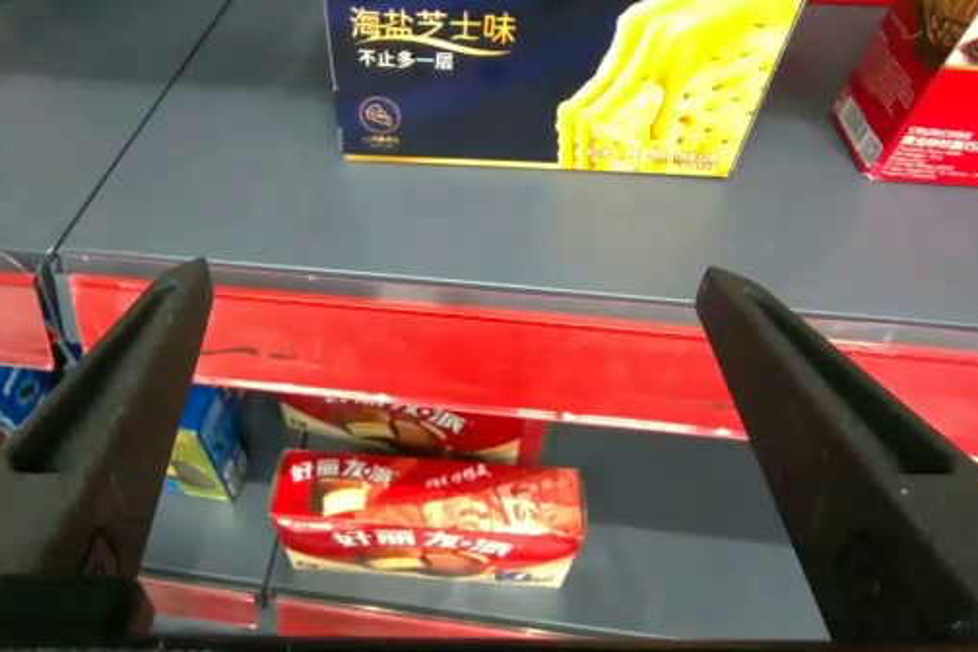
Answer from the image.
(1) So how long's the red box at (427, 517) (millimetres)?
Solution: approximately 246 mm
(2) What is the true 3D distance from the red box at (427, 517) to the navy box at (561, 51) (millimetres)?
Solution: approximately 375 mm
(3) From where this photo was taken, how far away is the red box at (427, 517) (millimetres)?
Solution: approximately 497 mm
